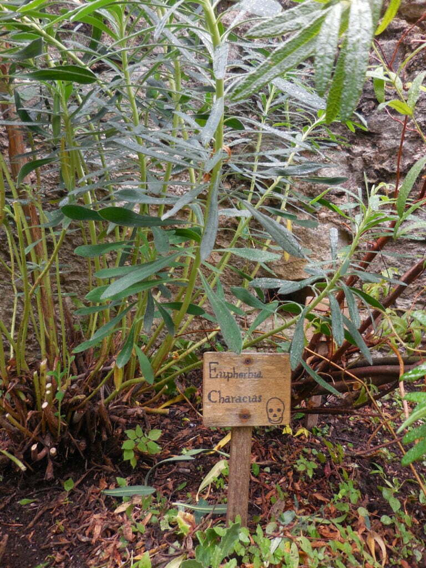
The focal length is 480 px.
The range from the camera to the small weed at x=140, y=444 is 35.4 inches.
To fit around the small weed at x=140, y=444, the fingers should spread 2.3 inches.
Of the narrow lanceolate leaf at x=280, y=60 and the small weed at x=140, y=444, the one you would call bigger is the narrow lanceolate leaf.
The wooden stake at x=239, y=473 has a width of 1.2 inches.
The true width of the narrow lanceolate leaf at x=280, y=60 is 0.8 inches.
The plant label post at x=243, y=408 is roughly 5.3 inches across.
